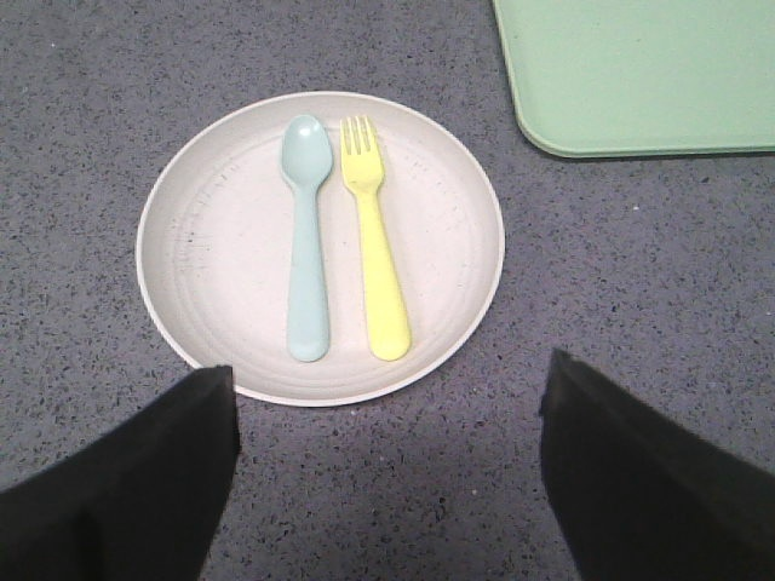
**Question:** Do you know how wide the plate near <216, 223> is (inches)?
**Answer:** 8 in

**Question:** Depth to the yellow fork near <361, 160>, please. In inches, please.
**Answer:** 15 in

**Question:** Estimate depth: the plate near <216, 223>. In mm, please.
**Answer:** 353 mm

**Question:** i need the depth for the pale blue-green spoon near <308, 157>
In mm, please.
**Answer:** 368 mm

